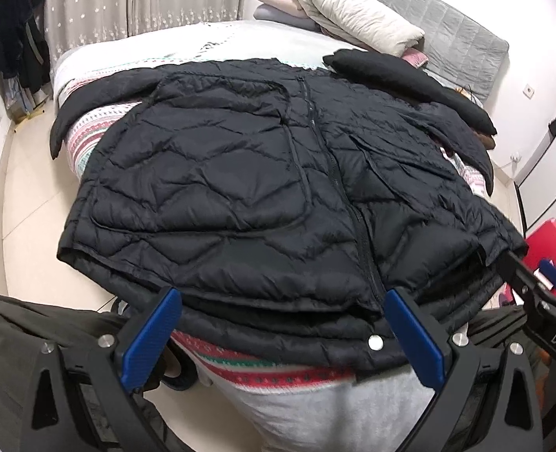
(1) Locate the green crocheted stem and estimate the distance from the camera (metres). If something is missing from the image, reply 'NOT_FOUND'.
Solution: NOT_FOUND
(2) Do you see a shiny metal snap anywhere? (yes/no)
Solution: Yes.
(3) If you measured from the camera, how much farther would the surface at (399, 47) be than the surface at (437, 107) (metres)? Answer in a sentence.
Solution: Along the optical axis, the surface at (399, 47) lies beyond the surface at (437, 107) by 0.548 metres.
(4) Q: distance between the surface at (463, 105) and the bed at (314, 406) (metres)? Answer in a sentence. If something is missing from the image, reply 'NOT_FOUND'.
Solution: Taking depth into account, the surface at (463, 105) and the bed at (314, 406) are 0.856 metres apart.
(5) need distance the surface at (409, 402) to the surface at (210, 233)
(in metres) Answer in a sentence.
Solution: The surface at (210, 233) lies at a distance from the surface at (409, 402) of about 0.228 metres.
